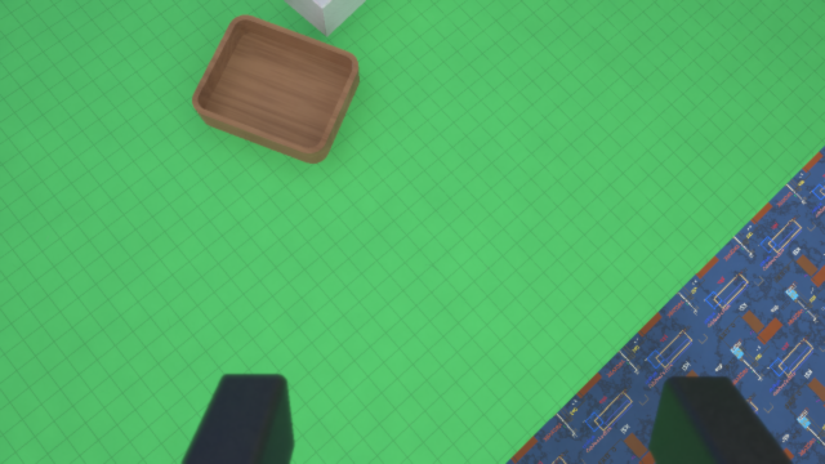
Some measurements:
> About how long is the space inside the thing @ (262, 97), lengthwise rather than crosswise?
Approx. 68 millimeters
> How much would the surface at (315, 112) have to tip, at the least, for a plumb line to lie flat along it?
Approx. 90 degrees
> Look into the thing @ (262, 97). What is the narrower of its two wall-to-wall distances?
Approx. 56 millimeters
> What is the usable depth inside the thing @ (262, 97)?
Approx. 13 millimeters
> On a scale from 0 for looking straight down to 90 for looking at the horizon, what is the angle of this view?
Approx. 13 degrees
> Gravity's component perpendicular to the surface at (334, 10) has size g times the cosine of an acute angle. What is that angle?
Approx. 90 degrees
